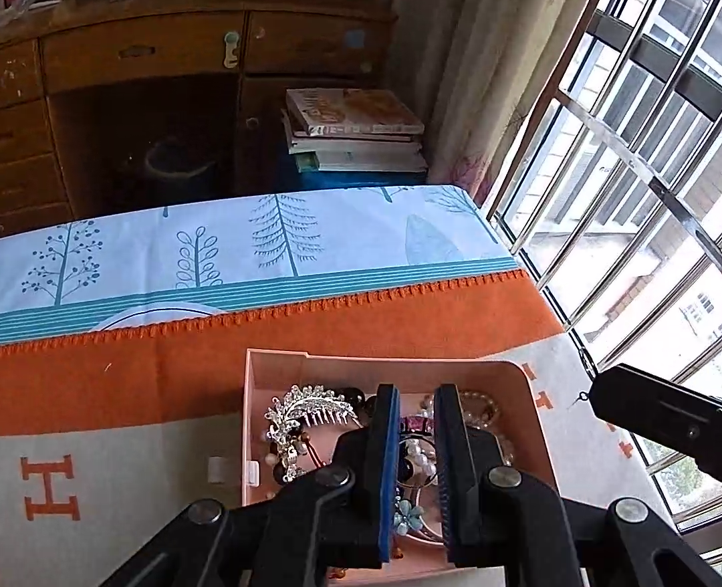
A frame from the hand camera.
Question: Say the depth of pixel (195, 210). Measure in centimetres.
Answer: 36.3 centimetres

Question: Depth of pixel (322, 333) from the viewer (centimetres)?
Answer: 30.1 centimetres

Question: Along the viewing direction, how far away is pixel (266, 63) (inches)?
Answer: 32.1 inches

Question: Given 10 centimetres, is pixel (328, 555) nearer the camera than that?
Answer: yes

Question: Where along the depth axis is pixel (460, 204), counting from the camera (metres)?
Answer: 0.442 metres

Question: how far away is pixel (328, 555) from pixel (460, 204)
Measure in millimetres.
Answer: 422 millimetres

